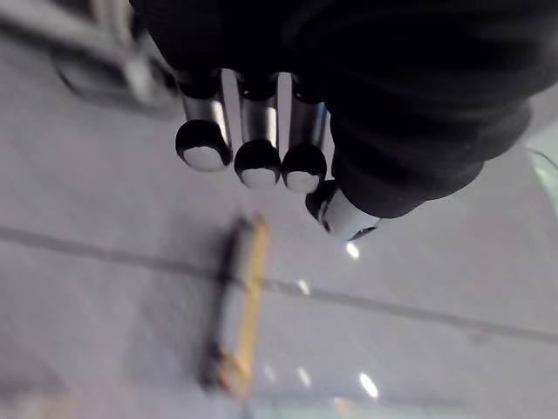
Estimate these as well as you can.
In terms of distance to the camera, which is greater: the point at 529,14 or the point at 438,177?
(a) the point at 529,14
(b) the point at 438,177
(b)
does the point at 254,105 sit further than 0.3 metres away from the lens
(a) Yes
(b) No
(b)
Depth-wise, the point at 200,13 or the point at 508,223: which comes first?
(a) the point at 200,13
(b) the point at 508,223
(a)
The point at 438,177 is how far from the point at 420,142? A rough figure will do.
0.02 metres
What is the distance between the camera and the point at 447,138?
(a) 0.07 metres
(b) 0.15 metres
(a)
